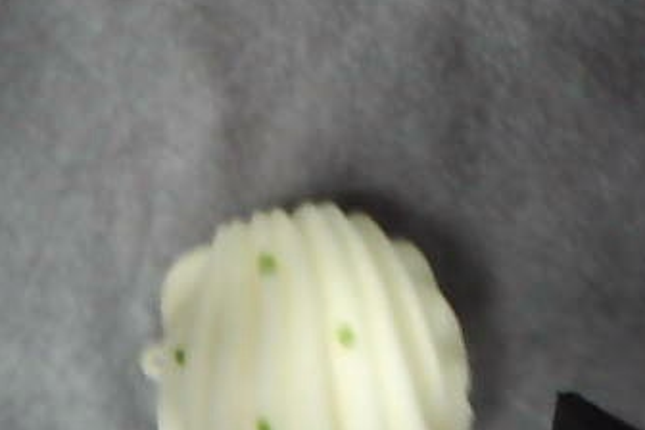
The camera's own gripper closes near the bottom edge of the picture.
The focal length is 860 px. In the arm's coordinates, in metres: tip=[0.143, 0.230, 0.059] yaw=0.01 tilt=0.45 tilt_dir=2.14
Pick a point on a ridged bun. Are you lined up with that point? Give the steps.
Ridged bun: at (317, 379)
Where the gripper would land: (280, 408)
Error right in the image ≈ 0.006 m
Error up in the image ≈ 0.005 m
Image right, in the arm's axes = (cos(yaw), sin(yaw)) = (cos(0.01), sin(0.01)) = (1.000, 0.010)
Image up, in the arm's axes = (-sin(yaw), cos(yaw)) = (-0.010, 1.000)
Move = error right * image right + error up * image up = 0.006 * (1.000, 0.010) + 0.005 * (-0.010, 1.000) = (0.006, 0.005) m
Target = tip + move = (0.143, 0.230) + (0.006, 0.005) = (0.149, 0.235) m
Length of the move = sqrt(0.006^2 + 0.005^2) = 0.008 m
Lined up (within 0.02 m)? 0.008 < 0.02, so yes
